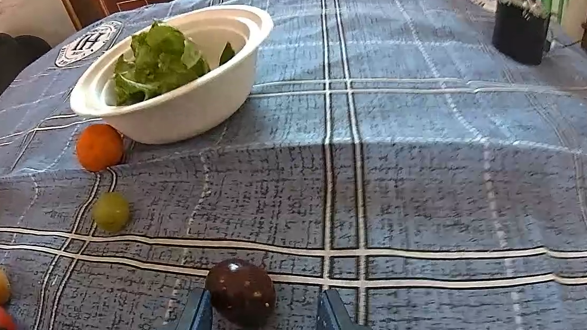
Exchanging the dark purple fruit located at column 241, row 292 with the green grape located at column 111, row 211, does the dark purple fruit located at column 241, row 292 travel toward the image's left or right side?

left

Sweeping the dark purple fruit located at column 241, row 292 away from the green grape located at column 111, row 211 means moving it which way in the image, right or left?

right

